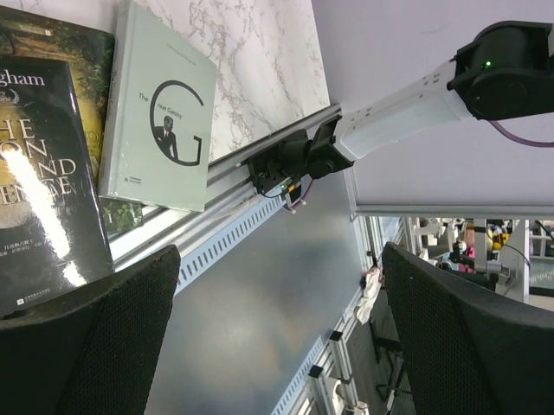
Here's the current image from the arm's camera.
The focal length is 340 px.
> Suppose the dark illustrated book at <54, 250> gets towed away from the grey-green book at <162, 91>. Which side of the dark illustrated book at <54, 250> is at the back, right or left?
Right
> Which direction, left or right, would the grey-green book at <162, 91> travel in this view if relocated farther from the gripper on the same side?
Left
> Using top-left origin pixel coordinates, which of the dark illustrated book at <54, 250> or the grey-green book at <162, 91> has the minimum vertical coordinate?
The grey-green book
